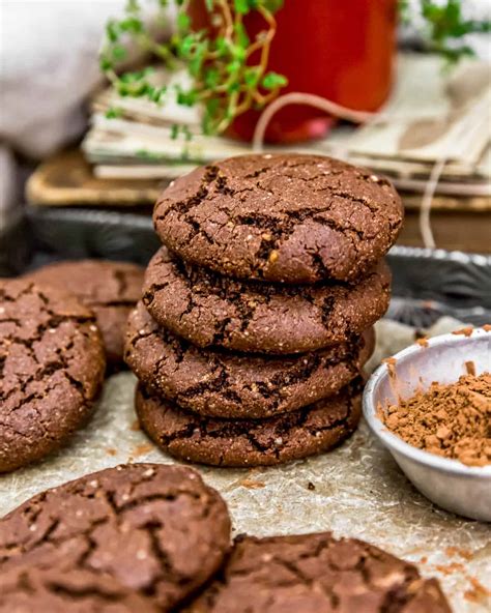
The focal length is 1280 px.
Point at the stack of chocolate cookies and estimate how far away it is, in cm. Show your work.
Location: (262, 307)
Endpoints: (203, 462), (318, 157)
Size in the image = sqrt((318 - 203)**2 + (462 - 157)**2) = 326 px
True size ~ 9.8 cm
Depth = focal length * true size / size in the image = 1280 * 9.8 / 326 = 38.5 cm
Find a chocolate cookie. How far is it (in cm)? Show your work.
Location: (280, 217)
Endpoints: (153, 215), (400, 220)
Size in the image = sqrt((400 - 153)**2 + (220 - 215)**2) = 247 px
True size ~ 7.3 cm
Depth = focal length * true size / size in the image = 1280 * 7.3 / 247 = 37.8 cm
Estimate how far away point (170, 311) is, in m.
0.38
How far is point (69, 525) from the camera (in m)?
0.34
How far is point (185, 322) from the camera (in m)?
0.38
